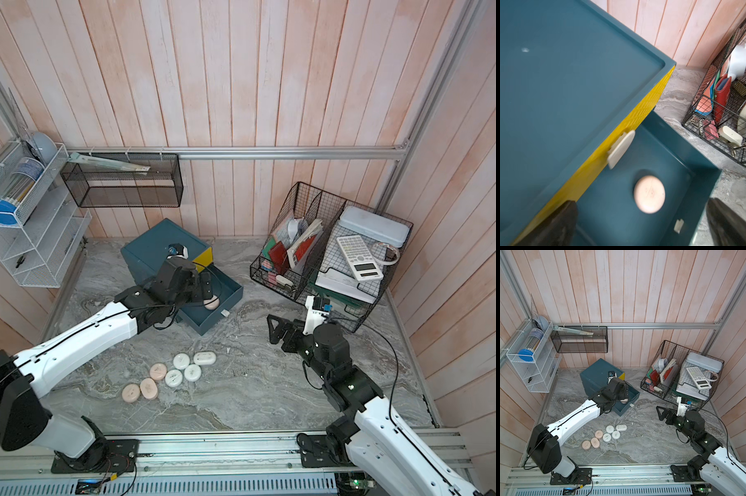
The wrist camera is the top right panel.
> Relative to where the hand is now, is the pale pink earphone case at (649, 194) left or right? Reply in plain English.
For the pale pink earphone case at (649, 194), it's right.
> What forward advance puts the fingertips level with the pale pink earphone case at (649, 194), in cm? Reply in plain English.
I'd say 8 cm.
